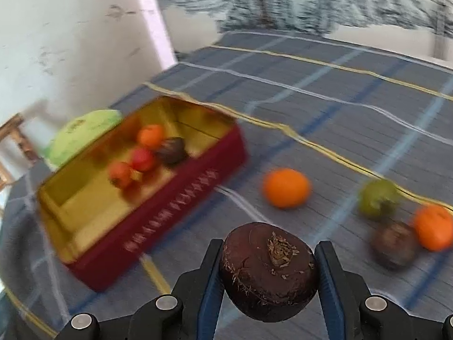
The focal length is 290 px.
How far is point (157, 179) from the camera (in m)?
0.342
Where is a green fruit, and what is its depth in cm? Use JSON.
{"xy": [376, 202], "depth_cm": 22.9}
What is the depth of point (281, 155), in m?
0.323
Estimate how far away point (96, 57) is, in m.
0.911
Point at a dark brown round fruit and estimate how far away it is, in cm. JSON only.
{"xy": [267, 268], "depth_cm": 9.9}
